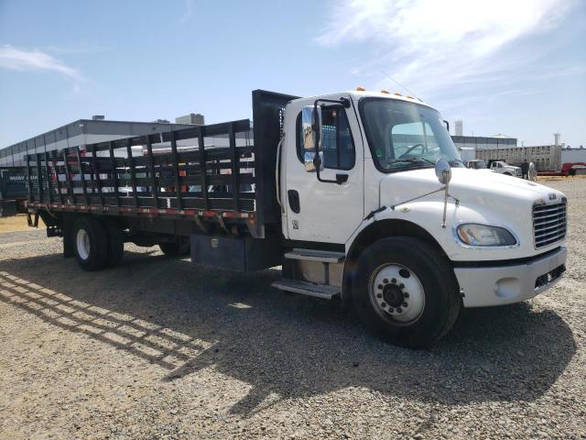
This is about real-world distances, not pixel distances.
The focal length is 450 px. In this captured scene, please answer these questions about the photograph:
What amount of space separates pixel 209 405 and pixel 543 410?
2393 mm

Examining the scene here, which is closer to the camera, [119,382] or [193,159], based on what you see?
[119,382]

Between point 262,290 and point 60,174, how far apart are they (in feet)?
16.5

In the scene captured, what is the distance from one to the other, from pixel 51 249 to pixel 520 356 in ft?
37.1

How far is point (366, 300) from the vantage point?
14.6 feet

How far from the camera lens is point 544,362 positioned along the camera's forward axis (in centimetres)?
385

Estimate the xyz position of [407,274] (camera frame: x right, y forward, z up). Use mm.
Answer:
(1074, 4195, -509)

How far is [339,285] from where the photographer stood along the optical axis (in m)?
4.88

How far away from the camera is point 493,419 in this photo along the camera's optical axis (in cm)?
304

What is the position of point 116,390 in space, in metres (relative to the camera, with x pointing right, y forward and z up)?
(-1.45, 3.69, -1.40)

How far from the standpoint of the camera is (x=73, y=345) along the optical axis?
4.77m

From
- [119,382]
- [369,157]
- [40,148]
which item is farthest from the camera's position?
[40,148]

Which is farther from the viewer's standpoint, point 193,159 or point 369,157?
point 193,159

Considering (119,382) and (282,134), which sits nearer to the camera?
(119,382)

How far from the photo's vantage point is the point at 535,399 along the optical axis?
3.27 metres

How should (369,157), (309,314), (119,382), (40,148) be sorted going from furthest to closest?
(40,148) → (309,314) → (369,157) → (119,382)

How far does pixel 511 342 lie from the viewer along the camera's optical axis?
429 centimetres

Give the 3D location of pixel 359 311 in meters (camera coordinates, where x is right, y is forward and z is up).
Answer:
(0.67, 4.52, -0.92)

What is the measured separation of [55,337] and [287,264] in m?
2.73

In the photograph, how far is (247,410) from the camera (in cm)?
331

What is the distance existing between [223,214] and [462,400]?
3457mm

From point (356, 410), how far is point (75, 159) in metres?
7.15

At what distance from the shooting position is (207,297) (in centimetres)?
648
